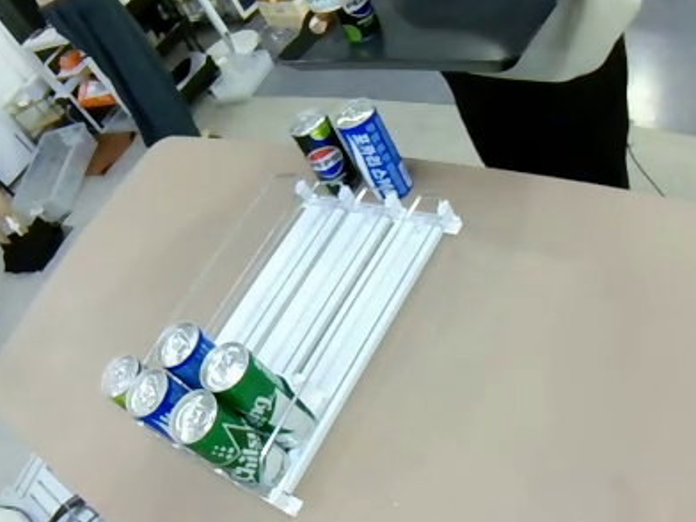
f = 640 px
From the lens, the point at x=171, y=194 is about 1076 mm away.
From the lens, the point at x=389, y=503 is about 569 mm away.
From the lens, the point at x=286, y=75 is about 3071 mm away.
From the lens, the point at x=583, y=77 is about 879 mm away.
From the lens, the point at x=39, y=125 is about 3743 mm away.
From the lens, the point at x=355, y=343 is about 697 mm away.
